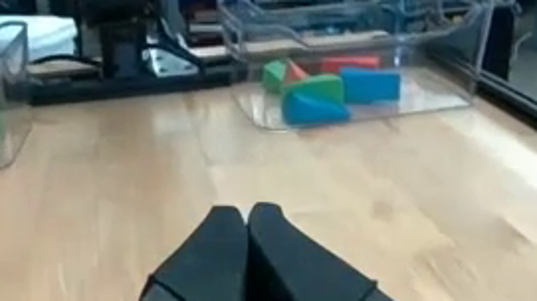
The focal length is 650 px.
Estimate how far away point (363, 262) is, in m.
0.41
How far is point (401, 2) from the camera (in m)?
0.76
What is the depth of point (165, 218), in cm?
48.0
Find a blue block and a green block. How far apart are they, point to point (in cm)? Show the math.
Blue block: at (373, 86), depth ≈ 65.6 cm
Green block: at (322, 86), depth ≈ 64.9 cm
Difference across the image ≈ 5.4 cm
Depth difference = 65.6 - 64.9 = 0.7 cm
Distance = sqrt(difference across the image^2 + depth difference^2) = sqrt(5.4^2 + 0.7^2) = 5.4 cm
